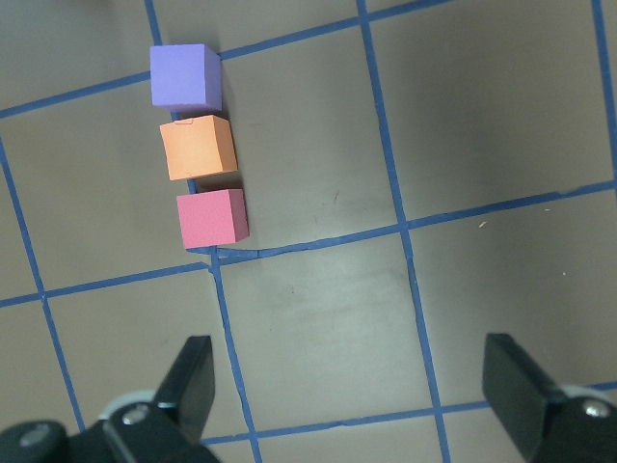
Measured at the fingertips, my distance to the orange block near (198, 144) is 37.2 centimeters.
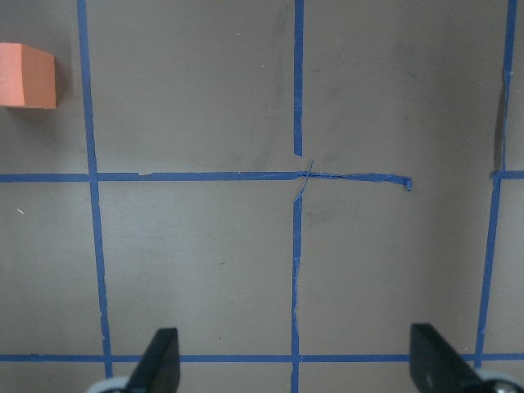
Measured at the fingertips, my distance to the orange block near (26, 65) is 38.8 centimeters.
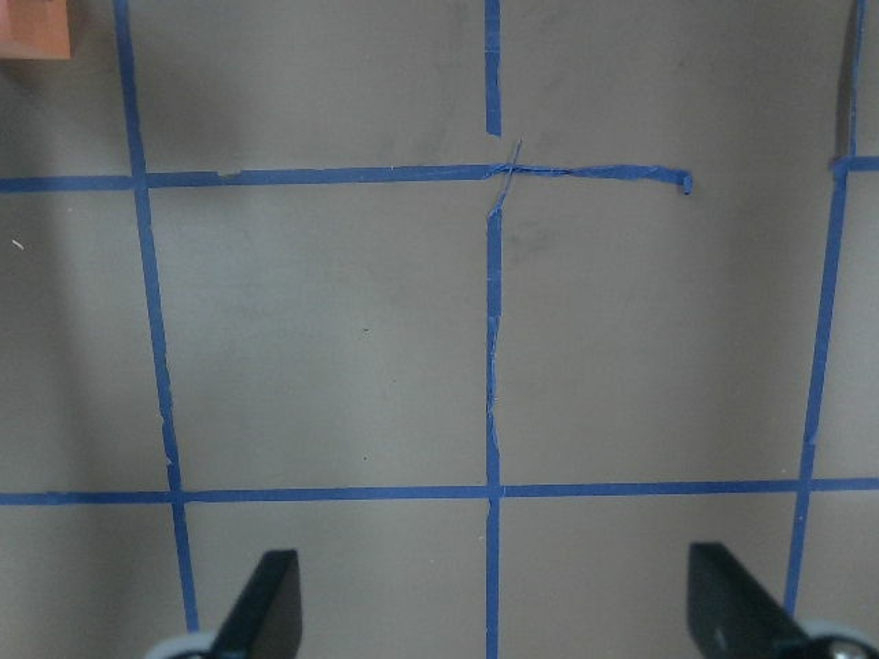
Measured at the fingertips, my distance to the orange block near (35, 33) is 42.0 centimeters.
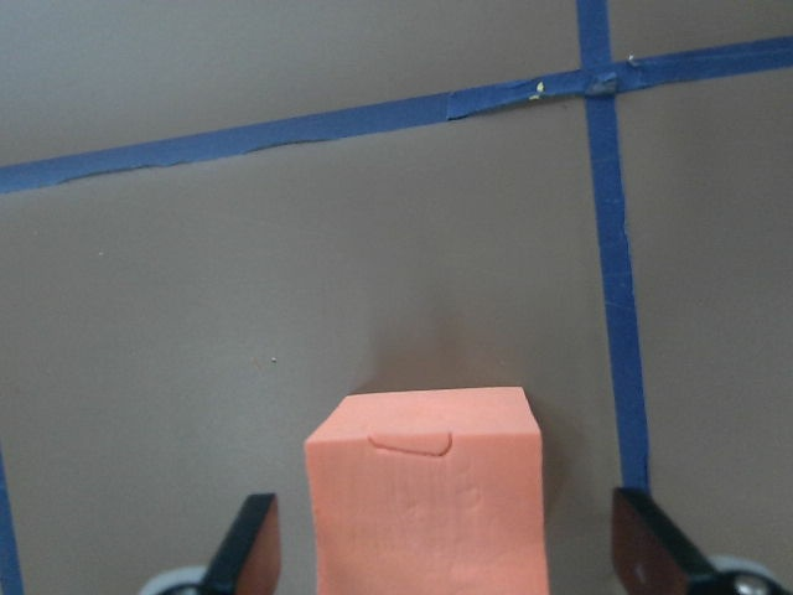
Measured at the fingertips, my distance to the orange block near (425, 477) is 2.7 centimeters.
